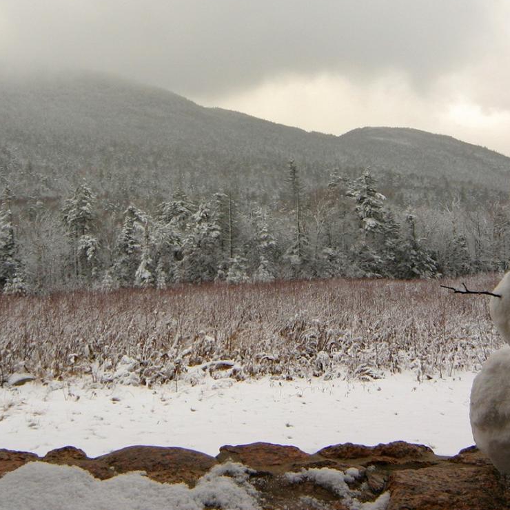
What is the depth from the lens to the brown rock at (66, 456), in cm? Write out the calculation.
Edge pixels: (43, 459), (86, 454)
True size across the view ≈ 24.7 cm
Size in the image = sqrt((86 - 43)^2 + (459 - 454)^2) = 43 px
Focal length ≈ 470 px
Depth = focal length * true size / size in the image = 470 * 24.7 / 43 = 270.0 cm
